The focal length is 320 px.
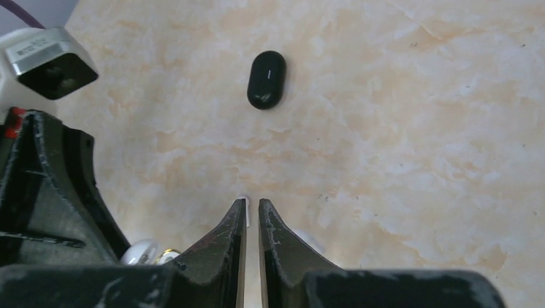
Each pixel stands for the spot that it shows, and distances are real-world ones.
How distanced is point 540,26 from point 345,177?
0.694 feet

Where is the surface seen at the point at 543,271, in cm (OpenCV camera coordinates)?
(20.0, 8.7, 23.6)

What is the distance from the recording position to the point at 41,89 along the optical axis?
213 millimetres

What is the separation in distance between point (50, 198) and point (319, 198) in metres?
0.219

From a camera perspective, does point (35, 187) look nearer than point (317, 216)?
Yes

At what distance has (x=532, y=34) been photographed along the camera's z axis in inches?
11.16

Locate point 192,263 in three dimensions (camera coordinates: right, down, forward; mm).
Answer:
(-19, 26, 75)

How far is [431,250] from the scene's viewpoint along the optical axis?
263 millimetres

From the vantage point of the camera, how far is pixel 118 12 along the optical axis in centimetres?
49.6

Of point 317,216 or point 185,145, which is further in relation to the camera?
point 185,145

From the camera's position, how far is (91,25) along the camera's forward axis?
1.679 feet

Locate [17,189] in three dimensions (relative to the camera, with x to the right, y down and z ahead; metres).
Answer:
(-0.154, 0.021, 0.184)

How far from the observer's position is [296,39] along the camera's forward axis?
36.6 centimetres

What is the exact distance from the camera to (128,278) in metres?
0.033

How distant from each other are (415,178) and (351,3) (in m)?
0.205

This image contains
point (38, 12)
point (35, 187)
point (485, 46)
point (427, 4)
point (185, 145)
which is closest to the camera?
point (35, 187)

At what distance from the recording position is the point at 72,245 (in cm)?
18.4

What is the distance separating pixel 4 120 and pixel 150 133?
0.714 ft

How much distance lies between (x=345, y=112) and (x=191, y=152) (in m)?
0.181

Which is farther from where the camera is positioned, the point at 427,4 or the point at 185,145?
the point at 185,145

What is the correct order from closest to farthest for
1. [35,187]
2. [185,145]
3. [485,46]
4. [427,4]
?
[35,187], [485,46], [427,4], [185,145]

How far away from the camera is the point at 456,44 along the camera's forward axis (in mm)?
303

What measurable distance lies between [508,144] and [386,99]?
0.107m
